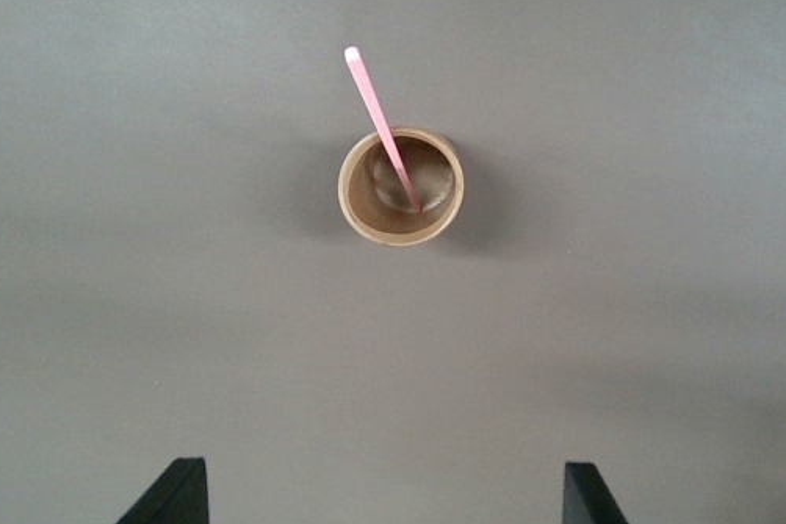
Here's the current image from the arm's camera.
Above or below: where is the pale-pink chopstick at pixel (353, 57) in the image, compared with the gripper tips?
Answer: above
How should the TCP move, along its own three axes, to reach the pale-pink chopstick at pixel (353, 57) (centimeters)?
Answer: left: 2.8, up: 14.3 and forward: 16.3
